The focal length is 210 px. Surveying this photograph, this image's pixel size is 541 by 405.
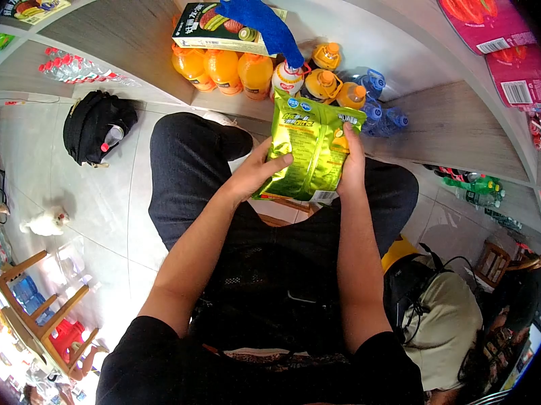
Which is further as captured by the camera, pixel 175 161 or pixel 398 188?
pixel 398 188

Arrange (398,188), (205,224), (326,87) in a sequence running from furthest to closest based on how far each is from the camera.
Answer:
(326,87), (398,188), (205,224)

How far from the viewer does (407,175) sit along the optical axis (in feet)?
1.29

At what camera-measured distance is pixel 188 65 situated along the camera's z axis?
1.446 ft

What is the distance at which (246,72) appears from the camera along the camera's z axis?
0.44 m

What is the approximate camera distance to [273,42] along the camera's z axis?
1.025 ft

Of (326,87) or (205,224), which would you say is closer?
(205,224)

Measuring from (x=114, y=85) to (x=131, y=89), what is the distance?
0.10 meters

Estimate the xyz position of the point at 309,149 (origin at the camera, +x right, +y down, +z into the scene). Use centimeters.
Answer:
(6.0, -8.0, 30.2)

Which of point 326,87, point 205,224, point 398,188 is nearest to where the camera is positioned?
point 205,224

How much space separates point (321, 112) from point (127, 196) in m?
0.95

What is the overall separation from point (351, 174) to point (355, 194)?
0.04m

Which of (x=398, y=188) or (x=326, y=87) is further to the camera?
(x=326, y=87)

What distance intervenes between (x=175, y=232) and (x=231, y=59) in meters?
0.43

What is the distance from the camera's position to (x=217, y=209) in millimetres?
326

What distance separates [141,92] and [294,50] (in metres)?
0.74

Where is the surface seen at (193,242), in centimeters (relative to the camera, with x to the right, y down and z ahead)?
(-12.1, 6.4, 31.0)

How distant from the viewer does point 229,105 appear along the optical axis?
706 mm

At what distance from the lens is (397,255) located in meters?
0.80

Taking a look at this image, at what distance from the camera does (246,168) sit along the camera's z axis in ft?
1.05

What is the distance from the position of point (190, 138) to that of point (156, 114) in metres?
0.61

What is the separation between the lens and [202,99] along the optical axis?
0.69 metres

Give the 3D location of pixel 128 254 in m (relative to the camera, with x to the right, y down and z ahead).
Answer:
(-0.765, 0.292, 0.912)
